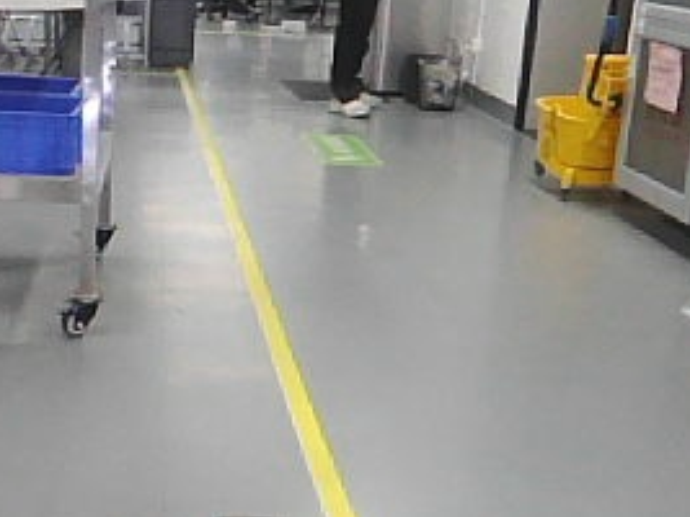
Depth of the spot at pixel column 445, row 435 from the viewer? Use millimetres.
2677 mm.
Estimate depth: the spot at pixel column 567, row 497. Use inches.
95.7 in.
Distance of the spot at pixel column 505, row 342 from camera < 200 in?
Yes.
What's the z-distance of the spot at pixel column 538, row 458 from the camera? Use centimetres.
259.9 cm.
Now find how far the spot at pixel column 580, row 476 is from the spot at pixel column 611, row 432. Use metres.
0.272 m.
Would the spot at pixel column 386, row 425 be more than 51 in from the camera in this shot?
Yes.
